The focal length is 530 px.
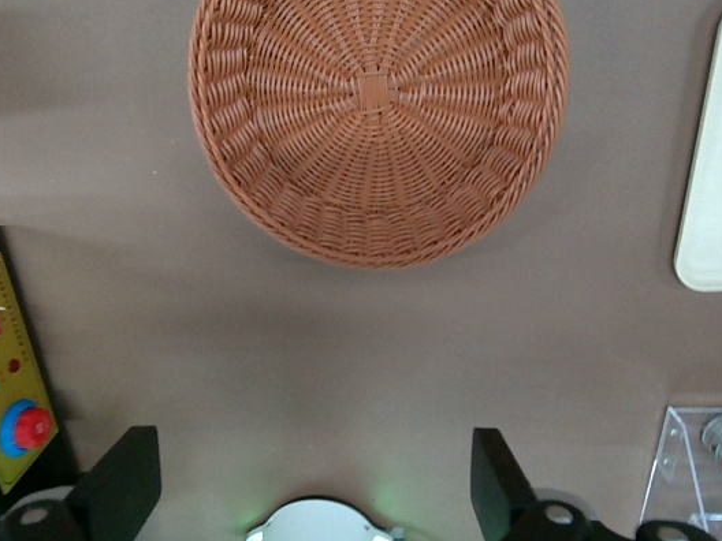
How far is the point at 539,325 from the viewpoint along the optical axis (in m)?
0.548

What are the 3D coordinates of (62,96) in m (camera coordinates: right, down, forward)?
(-0.271, -0.158, 0.476)

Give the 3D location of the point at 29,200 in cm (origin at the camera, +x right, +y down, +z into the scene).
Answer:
(-32.8, -7.0, 52.0)

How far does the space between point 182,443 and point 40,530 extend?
584 mm

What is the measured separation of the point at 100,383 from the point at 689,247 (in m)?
0.641

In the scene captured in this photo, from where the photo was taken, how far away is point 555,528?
100 mm

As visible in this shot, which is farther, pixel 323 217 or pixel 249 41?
pixel 323 217

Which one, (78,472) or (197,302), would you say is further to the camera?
(78,472)

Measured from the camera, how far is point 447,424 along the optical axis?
0.607 m

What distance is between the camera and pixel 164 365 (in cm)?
59.4

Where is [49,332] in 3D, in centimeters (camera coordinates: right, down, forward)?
(-34.5, 6.9, 58.4)

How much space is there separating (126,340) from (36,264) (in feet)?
0.397

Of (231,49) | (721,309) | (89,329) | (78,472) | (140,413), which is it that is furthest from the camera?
(78,472)

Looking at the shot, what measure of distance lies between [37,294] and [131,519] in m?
0.522

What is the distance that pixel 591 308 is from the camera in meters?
0.537

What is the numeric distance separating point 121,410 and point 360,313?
31.6 centimetres

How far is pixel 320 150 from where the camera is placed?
1.550 ft

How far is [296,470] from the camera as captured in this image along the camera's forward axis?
0.650 meters

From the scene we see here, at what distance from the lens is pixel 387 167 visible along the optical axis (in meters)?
0.474

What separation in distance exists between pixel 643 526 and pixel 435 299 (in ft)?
1.448

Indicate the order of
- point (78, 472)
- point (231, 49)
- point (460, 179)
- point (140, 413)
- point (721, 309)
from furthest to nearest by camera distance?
point (78, 472) > point (140, 413) > point (721, 309) > point (460, 179) > point (231, 49)

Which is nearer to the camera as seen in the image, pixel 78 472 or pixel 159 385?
pixel 159 385

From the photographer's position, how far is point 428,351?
56.8 centimetres
